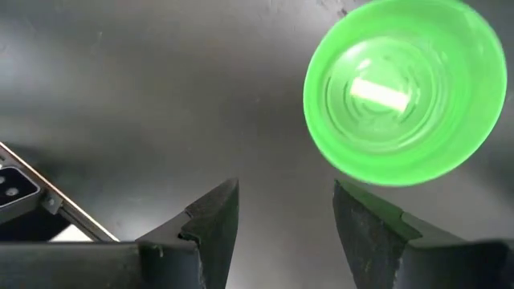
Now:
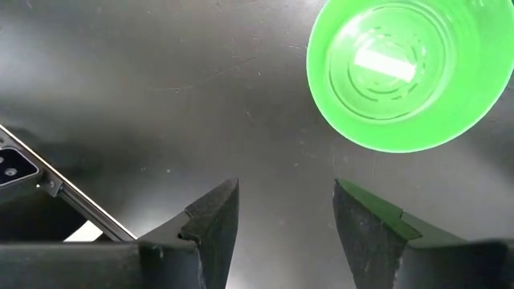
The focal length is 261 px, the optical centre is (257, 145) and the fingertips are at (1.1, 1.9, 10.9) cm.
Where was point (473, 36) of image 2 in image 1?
[465, 79]
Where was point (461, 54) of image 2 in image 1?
[452, 91]
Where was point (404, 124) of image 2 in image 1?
[393, 154]
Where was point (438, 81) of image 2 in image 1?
[430, 113]
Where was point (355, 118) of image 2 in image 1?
[345, 143]
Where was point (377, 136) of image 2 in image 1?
[367, 164]
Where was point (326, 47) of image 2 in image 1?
[324, 73]
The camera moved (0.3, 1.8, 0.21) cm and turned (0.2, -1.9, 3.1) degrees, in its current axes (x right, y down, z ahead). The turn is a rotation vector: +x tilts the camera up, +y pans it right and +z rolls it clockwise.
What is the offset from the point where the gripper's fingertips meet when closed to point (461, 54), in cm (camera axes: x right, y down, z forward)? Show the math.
Same point in image 1: (452, 91)
Lens distortion: small
With the camera's turn undone = (452, 91) rotated by (-0.2, 1.9, -3.1) degrees = (462, 80)
Disparity in y = 80 - 54 = 26 px
Pixels from centre = 80 - 145 = -65 px
Depth = (focal length * move down - pixels from centre * move ahead) / disparity = (261 * 1.8 - (-65) * 0.21) / 26 = (469.8 - (-13.65)) / 26 = 483.45 / 26 = 18.6 cm
Right of the camera ≈ 14.7 cm
Down from the camera ≈ -6.6 cm
Offset = (right, down, depth) - fingertips = (14.7, -6.6, 18.6) - (1.1, 1.9, 10.9) = (13.6, -8.5, 7.7) cm
Between the fingers? no
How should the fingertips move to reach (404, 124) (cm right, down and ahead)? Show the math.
Same point in image 1: (393, 154)
Lens distortion: small
With the camera's turn undone = (393, 154) rotated by (-0.2, 1.9, -3.1) degrees = (405, 147)
Disparity in y = 147 - 124 = 23 px
Pixels from centre = 147 - 145 = 2 px
Depth = (focal length * move down - pixels from centre * move ahead) / disparity = (261 * 1.8 - 2 * 0.21) / 23 = (469.8 - 0.42) / 23 = 469.38 / 23 = 20.4 cm
Right of the camera = (x - centre x) * depth / focal length = (404 - 257) * 20.4 / 261 = 11.5 cm
Down from the camera = (y - centre y) * depth / focal length = (124 - 145) * 20.4 / 261 = -1.6 cm
Offset = (right, down, depth) - fingertips = (11.5, -1.6, 20.4) - (1.1, 1.9, 10.9) = (10.4, -3.5, 9.5) cm
Between the fingers? no
